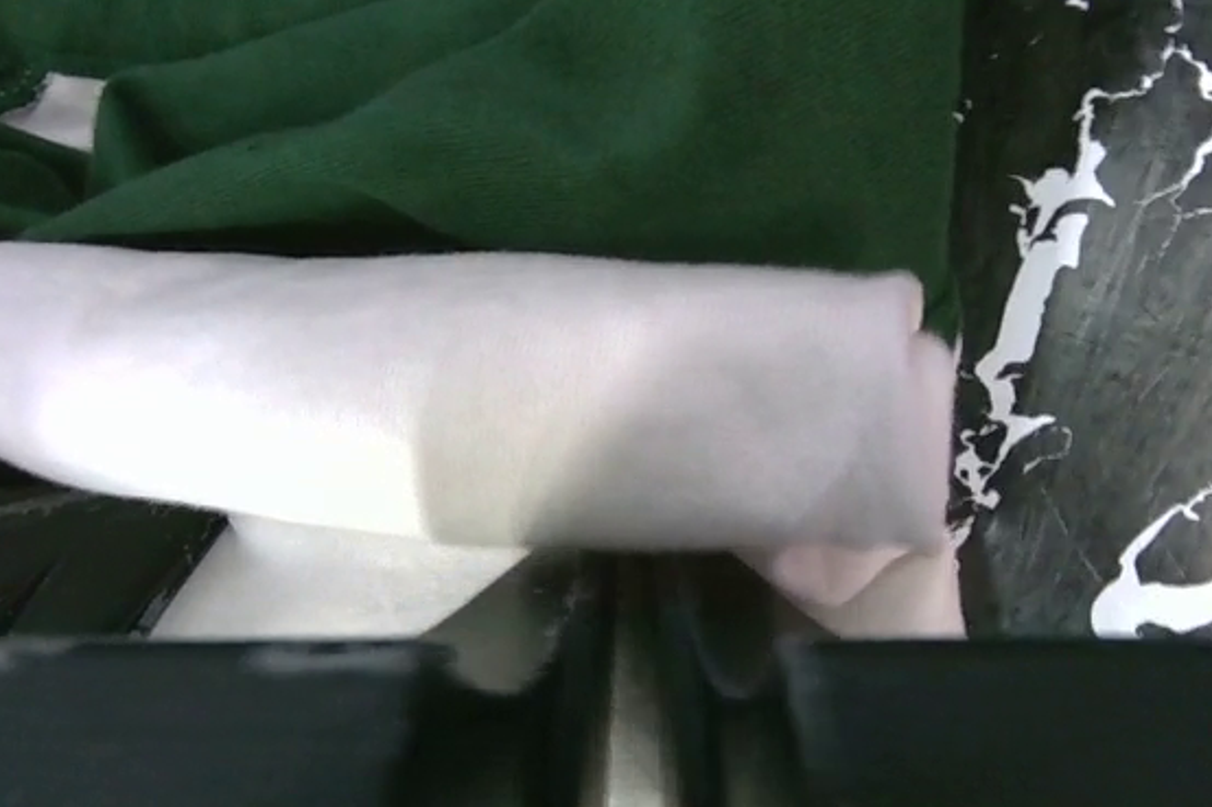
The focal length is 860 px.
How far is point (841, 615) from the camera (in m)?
0.105
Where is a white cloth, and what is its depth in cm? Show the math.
Pixel: (515, 401)
Opposite edges: (429, 540), (445, 257)
Size in the image = sqrt((445 - 429)**2 + (540 - 257)**2) = 283 px
Actual size ~ 3.6 cm
Depth = focal length * actual size / size in the image = 860 * 3.6 / 283 = 10.9 cm
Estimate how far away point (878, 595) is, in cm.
10.8
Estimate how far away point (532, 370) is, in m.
0.100
